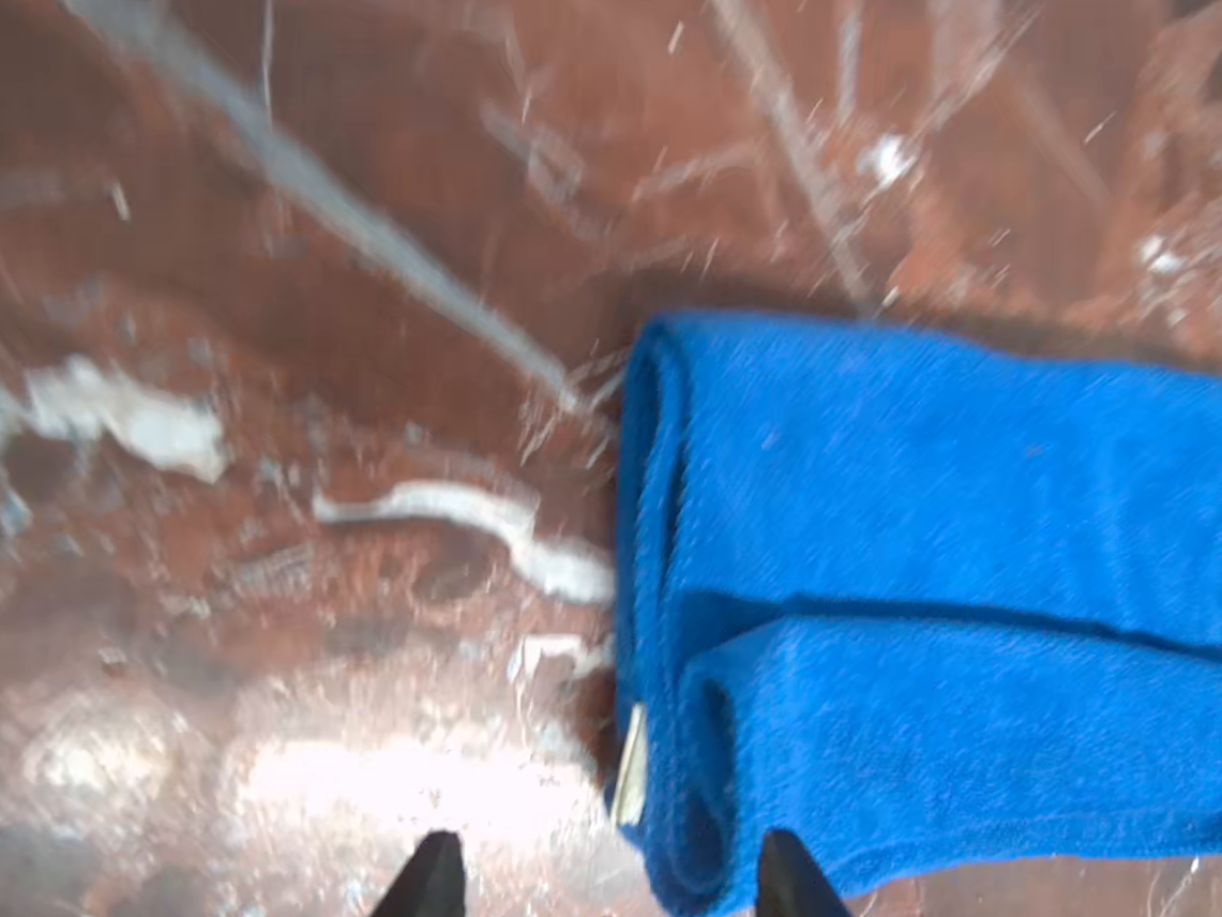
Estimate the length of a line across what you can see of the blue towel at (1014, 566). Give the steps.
Physical size ≈ 14.7 cm
Opposite edges: (1005, 357), (1028, 856)
Apparent size = √((1028 − 1005)² + (856 − 357)²) = 500 px
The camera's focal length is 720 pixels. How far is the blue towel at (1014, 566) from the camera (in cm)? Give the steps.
Depth = focal length × physical size ÷ apparent size = 720 × 14.7 ÷ 500 = 21.2 cm
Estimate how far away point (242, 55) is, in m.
0.133
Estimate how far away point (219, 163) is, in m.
0.134
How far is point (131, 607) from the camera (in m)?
0.136
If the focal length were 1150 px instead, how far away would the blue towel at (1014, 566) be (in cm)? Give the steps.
Depth = focal length × physical size ÷ apparent size = 1150 × 14.7 ÷ 500 = 33.8 cm
